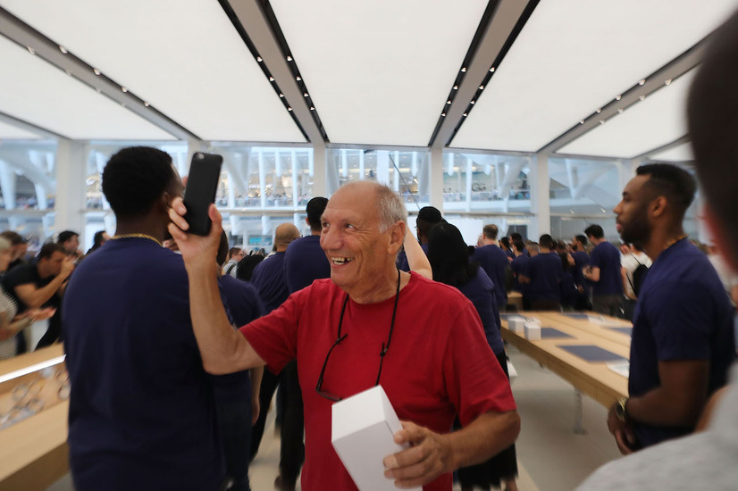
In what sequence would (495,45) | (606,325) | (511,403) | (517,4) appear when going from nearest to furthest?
(511,403), (606,325), (517,4), (495,45)

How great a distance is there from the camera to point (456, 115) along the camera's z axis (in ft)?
27.3

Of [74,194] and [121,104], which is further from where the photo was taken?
[74,194]

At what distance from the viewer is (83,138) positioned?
10516mm

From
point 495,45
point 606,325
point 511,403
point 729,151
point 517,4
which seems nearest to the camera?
point 729,151

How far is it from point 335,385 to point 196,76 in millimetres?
6830

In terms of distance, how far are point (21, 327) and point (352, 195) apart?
2901 millimetres

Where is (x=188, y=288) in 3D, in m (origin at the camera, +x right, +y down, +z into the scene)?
(-0.49, 0.12, 1.11)

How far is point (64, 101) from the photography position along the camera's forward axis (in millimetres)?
7828

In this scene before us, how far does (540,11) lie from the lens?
4797 millimetres

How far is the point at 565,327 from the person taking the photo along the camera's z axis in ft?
12.4

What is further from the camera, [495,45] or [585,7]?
[495,45]

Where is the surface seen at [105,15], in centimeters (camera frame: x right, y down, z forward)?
(-318, -278, 490)

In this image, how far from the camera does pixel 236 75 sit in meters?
6.54

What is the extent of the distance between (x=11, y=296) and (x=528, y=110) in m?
8.31

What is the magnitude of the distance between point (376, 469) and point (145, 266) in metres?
0.78

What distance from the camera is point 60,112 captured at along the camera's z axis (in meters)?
8.52

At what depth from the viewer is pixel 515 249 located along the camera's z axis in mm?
8172

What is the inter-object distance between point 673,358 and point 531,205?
11518 millimetres

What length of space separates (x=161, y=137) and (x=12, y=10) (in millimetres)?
5554

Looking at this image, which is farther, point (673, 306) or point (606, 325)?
point (606, 325)

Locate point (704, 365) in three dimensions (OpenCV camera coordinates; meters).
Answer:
(1.01, 0.36, 1.22)

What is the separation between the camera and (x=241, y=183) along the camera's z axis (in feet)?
36.8
